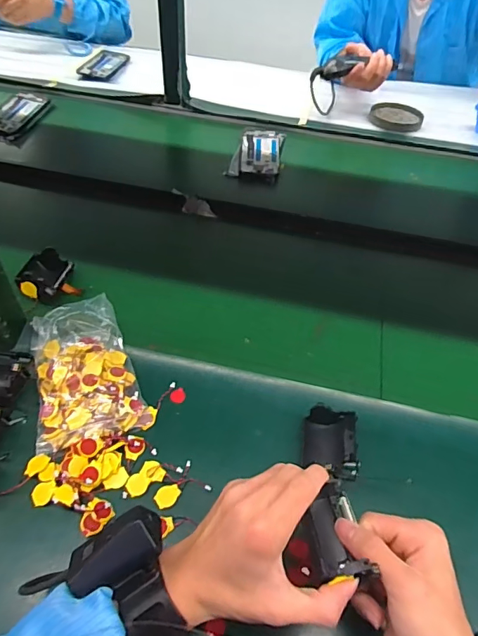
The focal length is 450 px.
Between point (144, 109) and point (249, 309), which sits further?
point (144, 109)

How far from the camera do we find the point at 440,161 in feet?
3.291

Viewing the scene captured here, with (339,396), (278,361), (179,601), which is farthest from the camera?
(278,361)

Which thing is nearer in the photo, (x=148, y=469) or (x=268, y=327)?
(x=148, y=469)

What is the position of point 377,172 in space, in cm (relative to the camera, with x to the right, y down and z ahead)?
(31.1, -32.8, 101.7)

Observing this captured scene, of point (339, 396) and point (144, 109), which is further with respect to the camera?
point (144, 109)

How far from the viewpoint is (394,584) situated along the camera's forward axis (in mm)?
305

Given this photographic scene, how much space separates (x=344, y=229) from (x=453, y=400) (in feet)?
1.068

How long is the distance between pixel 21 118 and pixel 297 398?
81.7 cm

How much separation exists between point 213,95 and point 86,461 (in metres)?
0.854

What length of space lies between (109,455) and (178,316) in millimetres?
198

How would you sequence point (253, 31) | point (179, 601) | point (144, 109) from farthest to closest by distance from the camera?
1. point (253, 31)
2. point (144, 109)
3. point (179, 601)

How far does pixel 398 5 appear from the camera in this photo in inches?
41.89

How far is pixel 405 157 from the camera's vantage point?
1.001 m

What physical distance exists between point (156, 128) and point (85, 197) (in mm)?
255

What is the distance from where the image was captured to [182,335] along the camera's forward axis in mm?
559

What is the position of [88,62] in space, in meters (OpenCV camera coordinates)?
(-0.358, -0.610, 1.079)

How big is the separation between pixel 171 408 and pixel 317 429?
15.8 cm

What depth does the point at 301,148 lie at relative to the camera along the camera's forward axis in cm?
95.2

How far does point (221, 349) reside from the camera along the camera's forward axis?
55.9 cm

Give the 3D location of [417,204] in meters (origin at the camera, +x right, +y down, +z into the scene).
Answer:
(0.452, -0.288, 1.146)

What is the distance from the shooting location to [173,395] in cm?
50.2

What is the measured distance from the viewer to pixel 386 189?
1.144m
